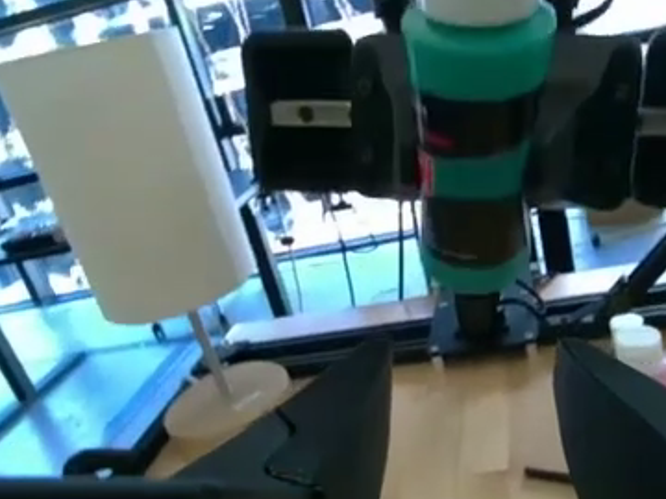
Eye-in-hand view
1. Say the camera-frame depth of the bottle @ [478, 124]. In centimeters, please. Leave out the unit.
12.8
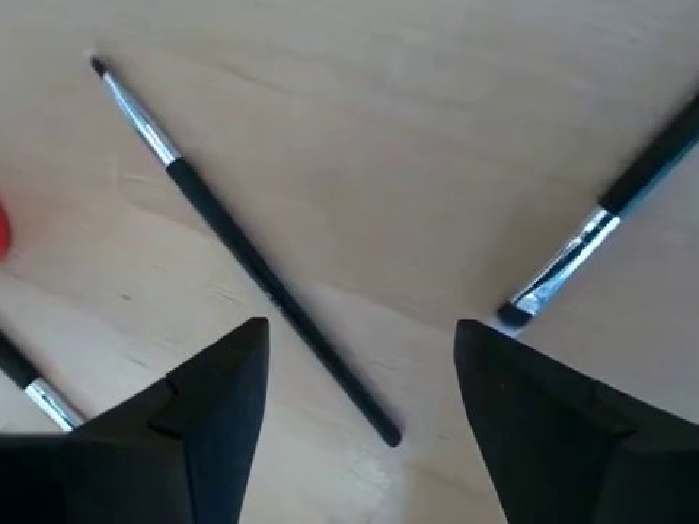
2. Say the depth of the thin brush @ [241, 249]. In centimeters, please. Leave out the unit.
13.3
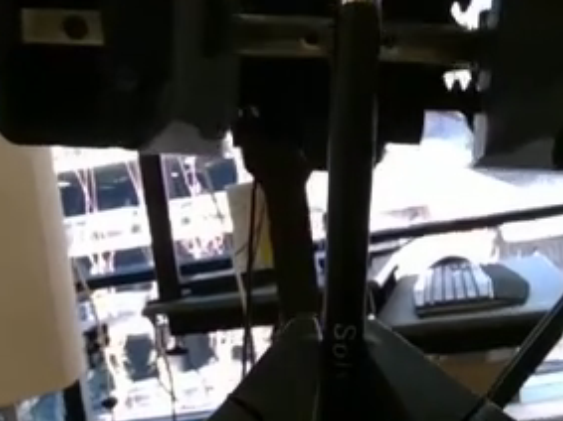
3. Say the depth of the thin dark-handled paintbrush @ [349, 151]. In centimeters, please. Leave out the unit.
8.4
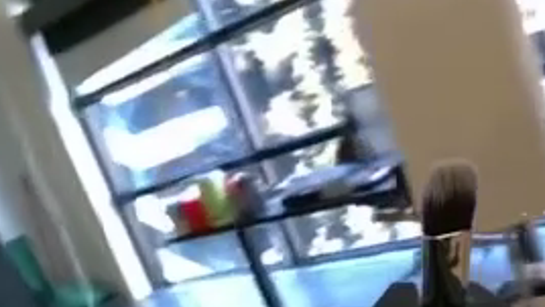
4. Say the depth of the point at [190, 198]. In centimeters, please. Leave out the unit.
282.5
